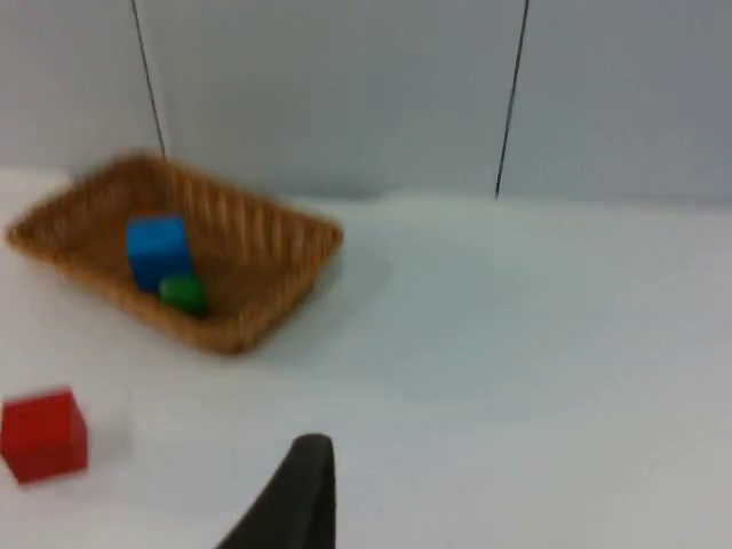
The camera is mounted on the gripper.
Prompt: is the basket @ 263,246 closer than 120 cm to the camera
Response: Yes.

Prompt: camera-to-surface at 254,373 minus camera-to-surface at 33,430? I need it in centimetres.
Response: 11.2

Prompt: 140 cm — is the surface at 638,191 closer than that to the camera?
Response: Yes.

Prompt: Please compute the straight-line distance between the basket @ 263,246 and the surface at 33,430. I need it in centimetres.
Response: 30.2

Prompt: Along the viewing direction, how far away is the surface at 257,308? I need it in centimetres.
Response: 57.9

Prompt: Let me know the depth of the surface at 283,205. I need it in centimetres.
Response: 69.3

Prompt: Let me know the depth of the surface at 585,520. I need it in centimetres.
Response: 48.7

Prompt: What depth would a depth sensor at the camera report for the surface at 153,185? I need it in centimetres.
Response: 78.2

